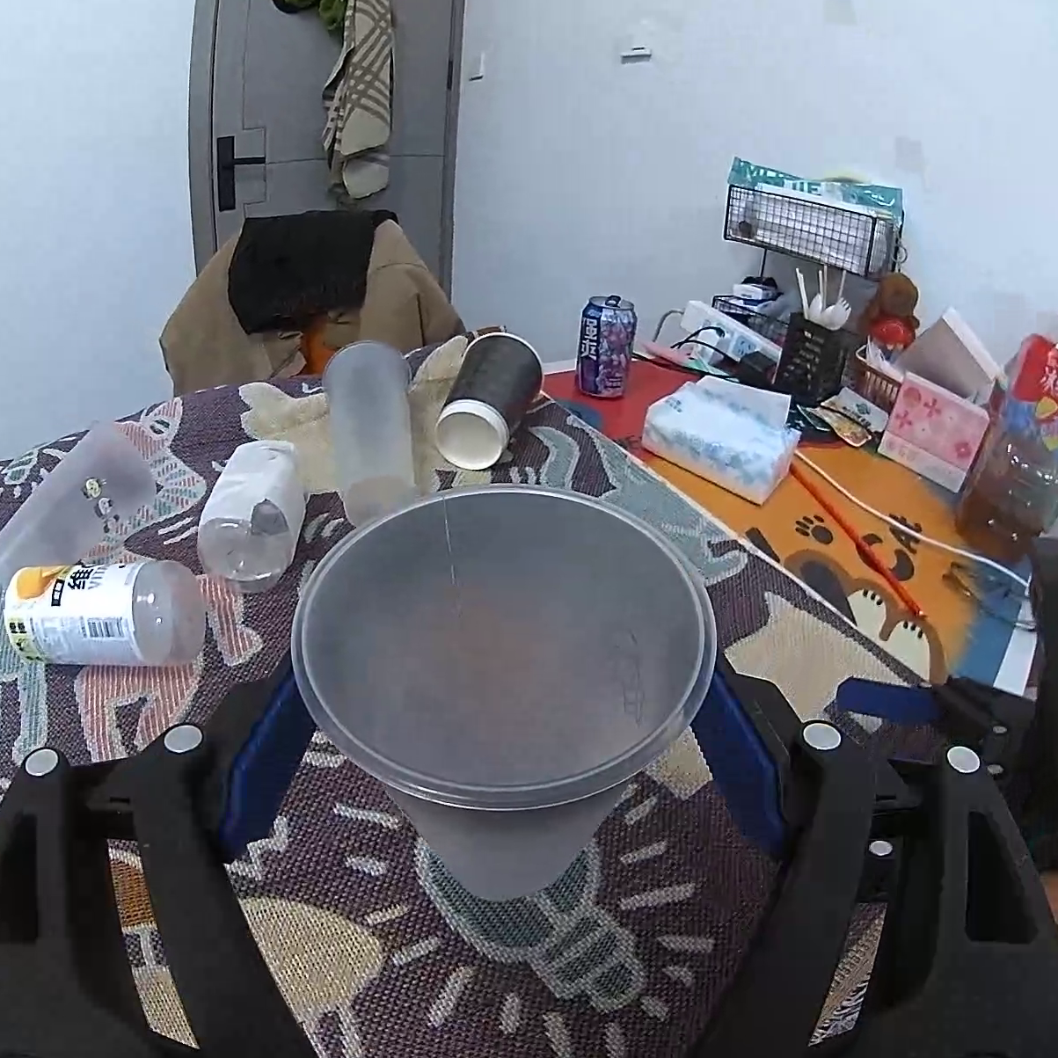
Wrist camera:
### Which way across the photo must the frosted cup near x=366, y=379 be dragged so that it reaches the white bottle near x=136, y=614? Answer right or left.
left

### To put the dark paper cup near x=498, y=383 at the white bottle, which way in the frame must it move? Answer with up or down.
down

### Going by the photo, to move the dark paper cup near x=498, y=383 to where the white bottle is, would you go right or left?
left

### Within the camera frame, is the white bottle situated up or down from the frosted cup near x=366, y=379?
down

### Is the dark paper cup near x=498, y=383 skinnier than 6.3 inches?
yes

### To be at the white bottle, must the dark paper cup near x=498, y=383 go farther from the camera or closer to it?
closer

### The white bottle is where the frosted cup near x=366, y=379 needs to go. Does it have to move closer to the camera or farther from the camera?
closer

